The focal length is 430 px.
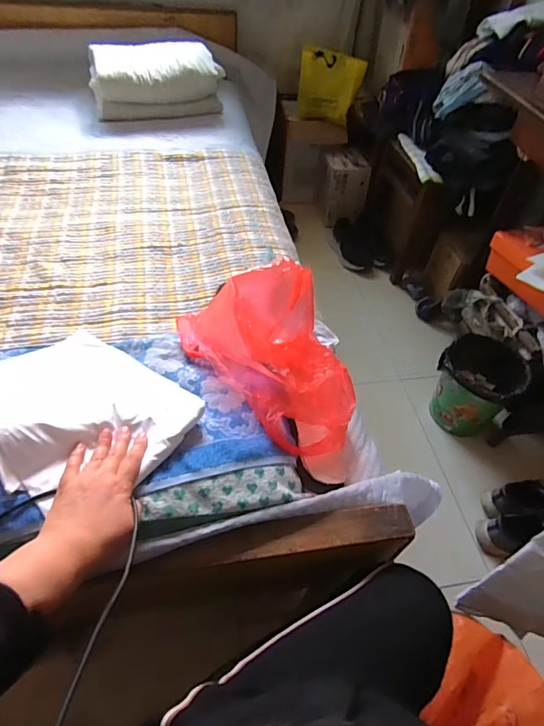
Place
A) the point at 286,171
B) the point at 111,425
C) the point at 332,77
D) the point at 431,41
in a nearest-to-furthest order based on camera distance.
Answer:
the point at 111,425 < the point at 431,41 < the point at 332,77 < the point at 286,171

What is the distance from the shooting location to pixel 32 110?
1464mm

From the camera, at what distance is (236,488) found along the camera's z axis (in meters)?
0.529

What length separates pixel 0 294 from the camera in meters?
0.873

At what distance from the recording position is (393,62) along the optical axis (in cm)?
172.9

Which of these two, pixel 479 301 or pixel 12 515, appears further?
pixel 479 301

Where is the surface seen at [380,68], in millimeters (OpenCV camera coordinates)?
(468, -1265, 1826)

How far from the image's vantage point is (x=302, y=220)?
1.998 m

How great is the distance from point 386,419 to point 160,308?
2.716 ft

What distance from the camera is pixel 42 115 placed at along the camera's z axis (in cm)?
143.1

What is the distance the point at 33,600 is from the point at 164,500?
16.0 cm

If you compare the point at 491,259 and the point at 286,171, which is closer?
the point at 491,259

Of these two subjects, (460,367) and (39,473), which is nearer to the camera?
(39,473)

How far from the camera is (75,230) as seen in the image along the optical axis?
1.027 metres

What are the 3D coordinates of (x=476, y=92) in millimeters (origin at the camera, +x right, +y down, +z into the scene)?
(634, -838, 1318)

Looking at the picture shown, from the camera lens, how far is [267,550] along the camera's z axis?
0.519 metres

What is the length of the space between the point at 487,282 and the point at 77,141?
136.4 centimetres

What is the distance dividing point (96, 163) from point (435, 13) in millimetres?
1260

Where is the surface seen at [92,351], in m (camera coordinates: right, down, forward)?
(-0.273, -0.017, 0.660)

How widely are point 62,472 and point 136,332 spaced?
1.211 ft

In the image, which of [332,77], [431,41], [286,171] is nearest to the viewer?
[431,41]

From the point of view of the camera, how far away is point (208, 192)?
3.869 ft

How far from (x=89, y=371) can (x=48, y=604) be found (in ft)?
1.019
